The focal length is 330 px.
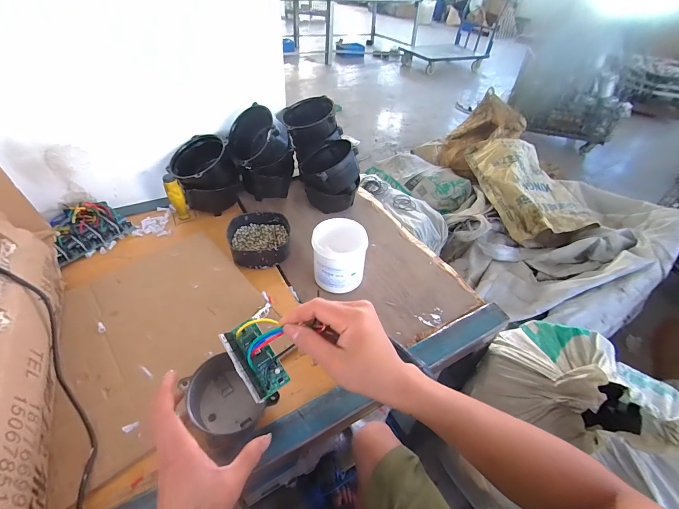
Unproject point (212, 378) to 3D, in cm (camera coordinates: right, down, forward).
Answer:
(-17.3, 17.0, 44.4)

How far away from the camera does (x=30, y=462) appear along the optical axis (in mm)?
325

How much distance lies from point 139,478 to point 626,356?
224.3cm

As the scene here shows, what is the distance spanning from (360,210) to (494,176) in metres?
1.210

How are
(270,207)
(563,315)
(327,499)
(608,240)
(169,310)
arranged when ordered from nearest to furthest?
1. (169,310)
2. (270,207)
3. (327,499)
4. (563,315)
5. (608,240)

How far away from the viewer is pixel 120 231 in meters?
0.679

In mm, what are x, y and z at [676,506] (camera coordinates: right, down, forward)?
(498, 373, 481)

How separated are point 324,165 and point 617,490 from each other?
0.695 m

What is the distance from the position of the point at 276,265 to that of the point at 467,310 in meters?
0.372

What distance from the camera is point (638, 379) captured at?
59.9cm

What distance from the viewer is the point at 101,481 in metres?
0.372

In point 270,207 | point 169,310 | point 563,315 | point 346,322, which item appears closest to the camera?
point 346,322

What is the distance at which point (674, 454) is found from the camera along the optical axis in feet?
1.514

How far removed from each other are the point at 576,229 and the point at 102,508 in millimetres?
1881

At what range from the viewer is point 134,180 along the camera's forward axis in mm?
748

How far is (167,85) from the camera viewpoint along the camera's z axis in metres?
0.724

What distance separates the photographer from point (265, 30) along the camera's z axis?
2.320 feet

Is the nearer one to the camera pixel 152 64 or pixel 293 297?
pixel 293 297

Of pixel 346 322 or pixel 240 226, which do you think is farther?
pixel 240 226

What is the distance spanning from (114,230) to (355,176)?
1.701 ft

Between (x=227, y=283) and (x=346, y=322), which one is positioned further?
(x=227, y=283)

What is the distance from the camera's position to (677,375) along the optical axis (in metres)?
1.462

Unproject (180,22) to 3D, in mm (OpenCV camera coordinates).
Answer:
(-336, -492, 687)
